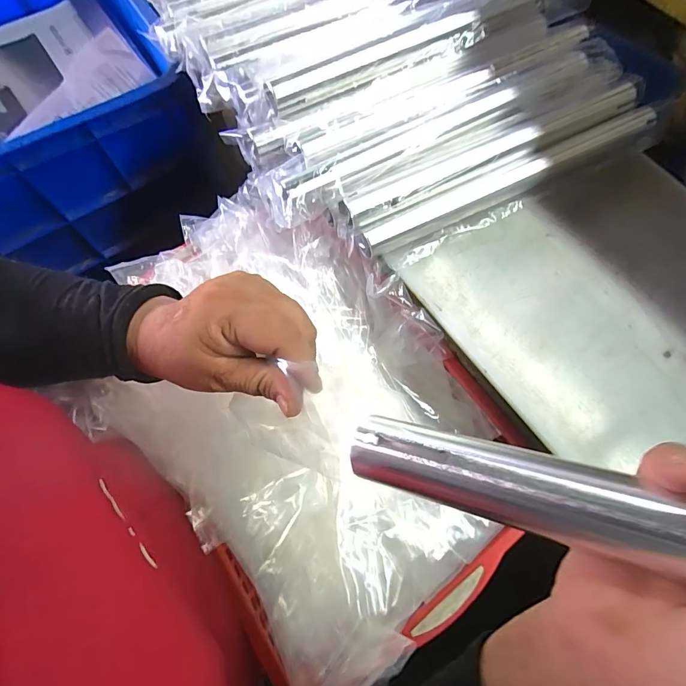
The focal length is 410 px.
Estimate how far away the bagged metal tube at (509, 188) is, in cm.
38.0
